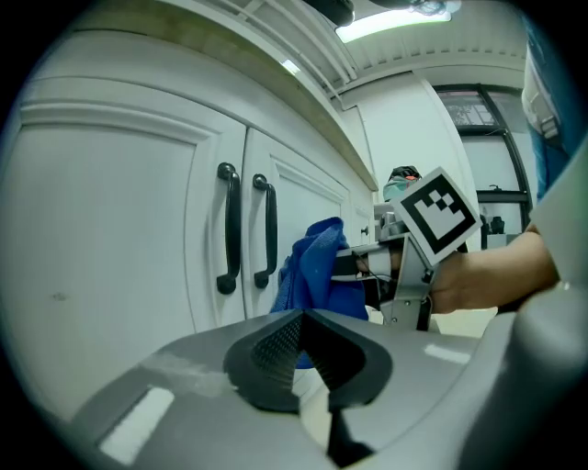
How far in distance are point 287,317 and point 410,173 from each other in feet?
4.221

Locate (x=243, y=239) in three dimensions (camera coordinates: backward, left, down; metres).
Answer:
(-0.131, 0.055, 0.000)

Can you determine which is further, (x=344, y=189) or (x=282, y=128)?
(x=344, y=189)

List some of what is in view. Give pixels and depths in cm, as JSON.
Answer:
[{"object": "cloth", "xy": [312, 265], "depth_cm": 14.2}, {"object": "handles", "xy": [228, 229], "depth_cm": 9.9}]

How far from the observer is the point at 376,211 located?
85.5cm

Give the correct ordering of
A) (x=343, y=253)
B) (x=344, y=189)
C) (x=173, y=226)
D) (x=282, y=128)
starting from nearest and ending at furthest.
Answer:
(x=173, y=226), (x=343, y=253), (x=282, y=128), (x=344, y=189)

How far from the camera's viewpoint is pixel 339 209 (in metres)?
0.312

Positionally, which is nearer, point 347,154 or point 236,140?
point 236,140

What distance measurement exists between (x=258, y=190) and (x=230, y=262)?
0.083 meters

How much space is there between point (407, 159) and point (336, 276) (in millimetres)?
1734

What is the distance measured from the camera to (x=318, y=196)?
244 millimetres

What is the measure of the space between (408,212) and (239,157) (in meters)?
0.169

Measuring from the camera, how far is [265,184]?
132 mm

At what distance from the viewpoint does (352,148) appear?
30.4cm

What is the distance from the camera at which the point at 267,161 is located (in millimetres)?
153

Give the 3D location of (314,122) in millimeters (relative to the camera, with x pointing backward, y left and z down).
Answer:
(-226, -32, -232)

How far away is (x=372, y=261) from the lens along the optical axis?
0.400ft

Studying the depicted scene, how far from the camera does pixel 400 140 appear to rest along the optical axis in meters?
1.156
